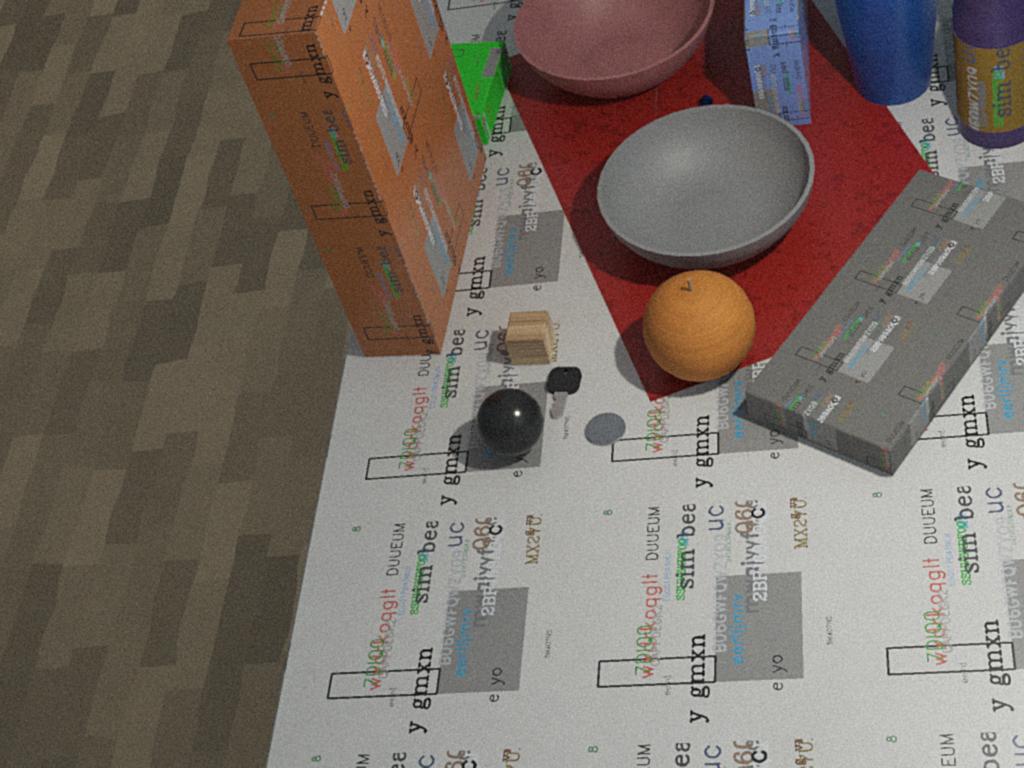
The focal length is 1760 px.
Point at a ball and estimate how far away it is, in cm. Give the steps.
Position in the image: (509, 422)
Endpoints: (476, 422), (543, 422)
Apparent size = 543 - 476 = 67 px
Actual size ~ 4.2 cm
Distance = focal length * actual size / apparent size = 1760 * 4.2 / 67 = 110.3 cm
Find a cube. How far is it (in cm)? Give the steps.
Position in the image: (530, 337)
Endpoints: (530, 311), (530, 364)
Apparent size = 364 - 311 = 53 px
Actual size ~ 3.5 cm
Distance = focal length * actual size / apparent size = 1760 * 3.5 / 53 = 116.2 cm
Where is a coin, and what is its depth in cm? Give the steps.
Position in the image: (605, 429)
Endpoints: (585, 429), (625, 429)
Apparent size = 625 - 585 = 40 px
Actual size ~ 2.5 cm
Distance = focal length * actual size / apparent size = 1760 * 2.5 / 40 = 110.0 cm
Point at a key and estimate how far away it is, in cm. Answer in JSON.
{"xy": [563, 386], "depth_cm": 113.6}
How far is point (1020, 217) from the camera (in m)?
1.112
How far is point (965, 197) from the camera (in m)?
1.134
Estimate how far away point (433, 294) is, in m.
1.171
